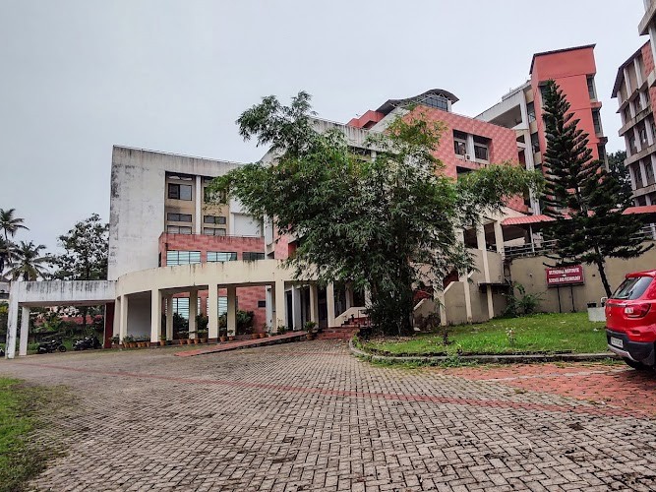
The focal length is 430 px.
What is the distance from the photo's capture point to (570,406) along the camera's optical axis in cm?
487

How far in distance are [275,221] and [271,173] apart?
8.35 ft

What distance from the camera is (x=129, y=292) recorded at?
1003 inches

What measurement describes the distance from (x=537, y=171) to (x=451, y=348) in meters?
9.84

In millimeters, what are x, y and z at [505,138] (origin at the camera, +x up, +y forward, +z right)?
(8103, 32358, 13312)

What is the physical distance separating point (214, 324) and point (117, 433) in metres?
17.7

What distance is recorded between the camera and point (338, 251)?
1530 centimetres

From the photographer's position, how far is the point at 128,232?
3186cm

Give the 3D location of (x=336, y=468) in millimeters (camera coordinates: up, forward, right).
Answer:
(-1828, 3539, 73)

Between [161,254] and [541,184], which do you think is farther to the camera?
[161,254]

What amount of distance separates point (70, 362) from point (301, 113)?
13.5 m

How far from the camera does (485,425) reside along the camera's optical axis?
4.38 meters

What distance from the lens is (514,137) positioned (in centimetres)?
3264

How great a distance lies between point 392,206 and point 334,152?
9.10ft

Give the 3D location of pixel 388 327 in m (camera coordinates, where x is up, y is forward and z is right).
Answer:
(-2.93, 15.59, 2.21)

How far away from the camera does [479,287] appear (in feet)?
70.2

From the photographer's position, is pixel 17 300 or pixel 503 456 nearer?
pixel 503 456

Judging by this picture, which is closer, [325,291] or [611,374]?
[611,374]

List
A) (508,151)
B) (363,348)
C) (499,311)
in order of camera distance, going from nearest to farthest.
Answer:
(363,348), (499,311), (508,151)

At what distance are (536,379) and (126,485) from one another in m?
5.76

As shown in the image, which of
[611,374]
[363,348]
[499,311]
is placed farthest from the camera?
[499,311]

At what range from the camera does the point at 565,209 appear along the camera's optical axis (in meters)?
15.1

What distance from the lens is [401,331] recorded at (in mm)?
15546
